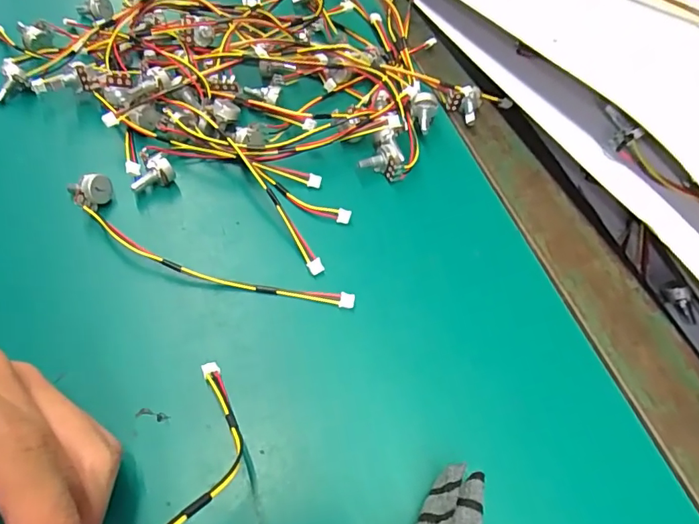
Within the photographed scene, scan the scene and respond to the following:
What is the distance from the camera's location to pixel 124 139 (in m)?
0.291

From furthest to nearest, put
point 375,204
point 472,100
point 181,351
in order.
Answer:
point 472,100 > point 375,204 > point 181,351

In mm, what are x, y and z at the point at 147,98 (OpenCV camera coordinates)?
(-120, -98, 278)

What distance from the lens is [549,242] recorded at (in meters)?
0.282

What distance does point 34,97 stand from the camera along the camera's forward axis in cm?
29.8

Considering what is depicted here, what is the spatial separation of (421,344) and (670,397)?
120mm

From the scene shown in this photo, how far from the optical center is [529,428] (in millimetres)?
231

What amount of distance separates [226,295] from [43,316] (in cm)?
9.3

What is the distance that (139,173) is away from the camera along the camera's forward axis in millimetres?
263

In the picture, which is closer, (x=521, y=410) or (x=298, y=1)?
(x=521, y=410)

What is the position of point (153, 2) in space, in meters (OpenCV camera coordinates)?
(-0.131, -0.173, 0.311)

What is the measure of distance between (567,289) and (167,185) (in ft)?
0.755

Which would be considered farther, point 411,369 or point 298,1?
point 298,1

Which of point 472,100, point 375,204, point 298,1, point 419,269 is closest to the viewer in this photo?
point 419,269

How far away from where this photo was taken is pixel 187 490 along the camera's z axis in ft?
0.648

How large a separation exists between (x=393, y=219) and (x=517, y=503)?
15.3 centimetres

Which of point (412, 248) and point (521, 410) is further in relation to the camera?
point (412, 248)

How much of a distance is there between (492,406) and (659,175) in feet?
0.477

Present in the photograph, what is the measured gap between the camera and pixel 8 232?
0.252 meters

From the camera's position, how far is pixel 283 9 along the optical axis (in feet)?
1.210

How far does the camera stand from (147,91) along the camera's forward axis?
0.276 meters

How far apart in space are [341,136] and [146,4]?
16.4cm

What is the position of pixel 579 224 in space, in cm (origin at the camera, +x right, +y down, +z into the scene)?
(13.1, -2.1, 28.8)
